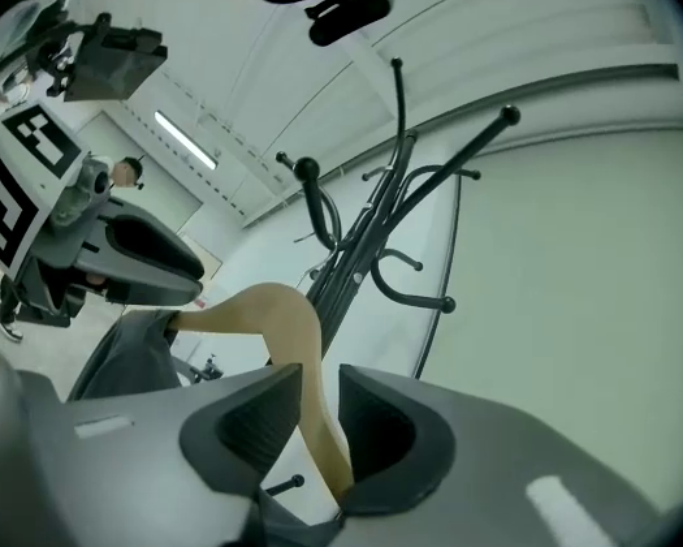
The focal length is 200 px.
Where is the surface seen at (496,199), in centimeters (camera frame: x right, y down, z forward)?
(69.6, -32.0, 73.4)

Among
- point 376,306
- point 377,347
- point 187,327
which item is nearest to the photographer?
point 187,327

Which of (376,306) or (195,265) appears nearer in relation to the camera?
(195,265)

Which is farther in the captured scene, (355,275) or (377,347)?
(377,347)

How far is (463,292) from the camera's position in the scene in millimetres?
631

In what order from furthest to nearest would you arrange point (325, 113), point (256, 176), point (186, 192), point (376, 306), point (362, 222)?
1. point (186, 192)
2. point (256, 176)
3. point (325, 113)
4. point (376, 306)
5. point (362, 222)

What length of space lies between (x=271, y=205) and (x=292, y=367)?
3.075 meters

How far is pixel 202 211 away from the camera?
3.447 metres

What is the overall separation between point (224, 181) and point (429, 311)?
3.943 metres

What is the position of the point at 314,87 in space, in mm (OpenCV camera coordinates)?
(-195, -1555, 1261)

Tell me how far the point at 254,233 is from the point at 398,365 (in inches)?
125.46

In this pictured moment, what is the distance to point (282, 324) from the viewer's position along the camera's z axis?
0.147 metres

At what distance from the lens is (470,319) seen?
0.566 metres

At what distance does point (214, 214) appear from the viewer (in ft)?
11.860

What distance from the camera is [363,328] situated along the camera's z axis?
0.573 meters

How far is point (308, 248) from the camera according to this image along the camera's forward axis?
1.281 metres

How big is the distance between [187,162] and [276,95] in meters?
3.014

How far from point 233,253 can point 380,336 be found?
365.7 centimetres

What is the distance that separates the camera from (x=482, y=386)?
43.7 cm

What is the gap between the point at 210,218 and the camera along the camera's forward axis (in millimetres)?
3559

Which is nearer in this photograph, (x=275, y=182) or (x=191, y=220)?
(x=275, y=182)

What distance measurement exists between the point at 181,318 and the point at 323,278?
0.165 metres

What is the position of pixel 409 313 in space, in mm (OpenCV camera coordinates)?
(202, 118, 571)
